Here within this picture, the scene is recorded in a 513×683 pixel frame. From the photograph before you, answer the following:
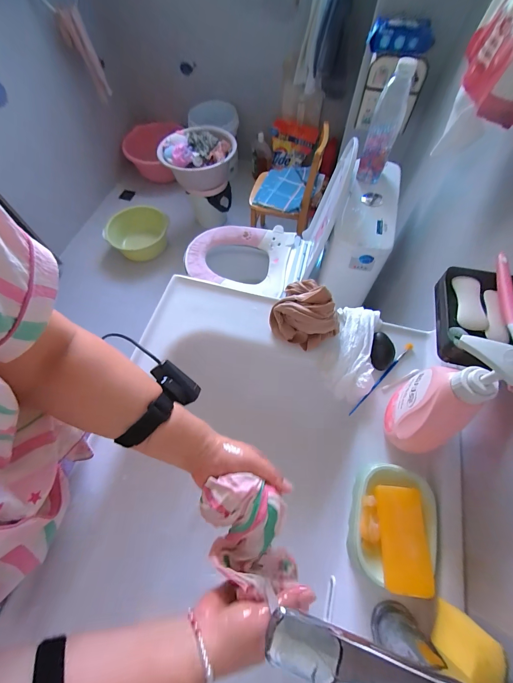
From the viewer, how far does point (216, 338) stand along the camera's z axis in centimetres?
48.8

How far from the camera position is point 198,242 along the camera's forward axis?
47.19 inches

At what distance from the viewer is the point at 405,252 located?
0.901m

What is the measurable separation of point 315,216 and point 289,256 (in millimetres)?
180

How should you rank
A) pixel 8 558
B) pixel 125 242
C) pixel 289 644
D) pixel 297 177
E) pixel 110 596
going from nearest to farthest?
pixel 289 644 < pixel 8 558 < pixel 110 596 < pixel 297 177 < pixel 125 242

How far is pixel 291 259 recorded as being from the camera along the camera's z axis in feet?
3.963

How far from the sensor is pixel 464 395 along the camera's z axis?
28.3 cm

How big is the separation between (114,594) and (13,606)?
11.4cm

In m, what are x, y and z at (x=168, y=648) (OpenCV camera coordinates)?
(-0.083, 0.291, 0.268)

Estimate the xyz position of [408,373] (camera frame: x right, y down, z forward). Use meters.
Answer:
(0.244, 0.052, 0.452)

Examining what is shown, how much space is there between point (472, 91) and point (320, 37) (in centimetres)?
121.4

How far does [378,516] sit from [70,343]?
407 millimetres

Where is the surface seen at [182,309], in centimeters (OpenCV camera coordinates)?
(-13.5, -5.8, 51.3)

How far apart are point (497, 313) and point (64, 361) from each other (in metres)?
0.500

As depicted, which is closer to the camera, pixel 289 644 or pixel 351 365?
pixel 289 644

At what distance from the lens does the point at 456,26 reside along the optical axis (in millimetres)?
806

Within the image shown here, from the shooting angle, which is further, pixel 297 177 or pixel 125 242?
pixel 125 242

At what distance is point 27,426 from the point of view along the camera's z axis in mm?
309

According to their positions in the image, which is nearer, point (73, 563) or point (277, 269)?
point (73, 563)

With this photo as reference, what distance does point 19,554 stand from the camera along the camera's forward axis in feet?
1.009

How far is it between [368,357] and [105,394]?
0.371m

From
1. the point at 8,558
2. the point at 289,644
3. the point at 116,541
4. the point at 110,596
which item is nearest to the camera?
the point at 289,644

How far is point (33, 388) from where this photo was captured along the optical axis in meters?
0.285
